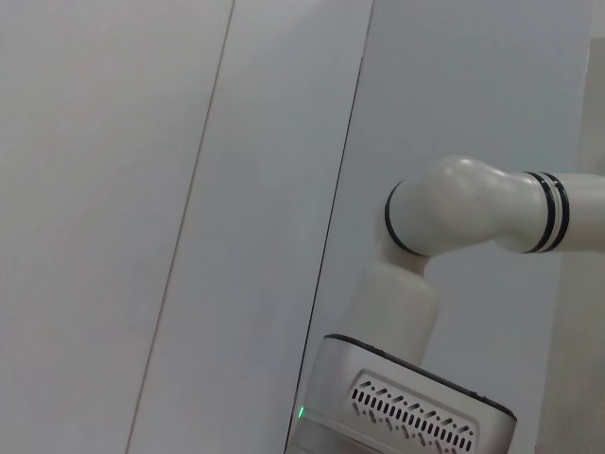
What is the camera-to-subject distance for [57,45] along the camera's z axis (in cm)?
54.0

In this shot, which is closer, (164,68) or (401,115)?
(164,68)

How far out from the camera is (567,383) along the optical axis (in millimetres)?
1547

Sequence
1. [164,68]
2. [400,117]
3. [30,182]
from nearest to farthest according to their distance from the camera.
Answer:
[30,182] → [164,68] → [400,117]

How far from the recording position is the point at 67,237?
56.6 cm

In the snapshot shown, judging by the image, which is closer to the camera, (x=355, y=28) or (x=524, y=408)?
(x=524, y=408)

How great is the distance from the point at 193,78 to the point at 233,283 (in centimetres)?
28.3

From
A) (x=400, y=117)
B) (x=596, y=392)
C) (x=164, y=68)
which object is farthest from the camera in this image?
(x=596, y=392)

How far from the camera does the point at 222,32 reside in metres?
0.744

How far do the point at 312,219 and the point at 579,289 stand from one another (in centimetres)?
95.7

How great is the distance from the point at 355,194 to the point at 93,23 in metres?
0.585

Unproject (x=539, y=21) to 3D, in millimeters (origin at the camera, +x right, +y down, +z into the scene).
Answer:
(415, -356, 992)

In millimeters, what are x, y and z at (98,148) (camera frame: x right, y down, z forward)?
(-201, -83, 590)

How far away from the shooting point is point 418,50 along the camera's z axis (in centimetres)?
106.0

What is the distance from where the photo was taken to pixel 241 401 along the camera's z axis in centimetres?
85.8

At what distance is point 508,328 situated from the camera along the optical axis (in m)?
0.909

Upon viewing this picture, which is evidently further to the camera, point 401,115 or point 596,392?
point 596,392

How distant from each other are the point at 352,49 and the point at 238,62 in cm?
36.0

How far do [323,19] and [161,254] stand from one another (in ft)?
1.703

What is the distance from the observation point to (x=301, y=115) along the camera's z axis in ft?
3.054

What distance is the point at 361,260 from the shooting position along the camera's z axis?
3.342 ft

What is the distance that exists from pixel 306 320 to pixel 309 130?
33.0 cm

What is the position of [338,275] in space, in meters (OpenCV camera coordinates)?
(0.077, 0.083, 1.028)
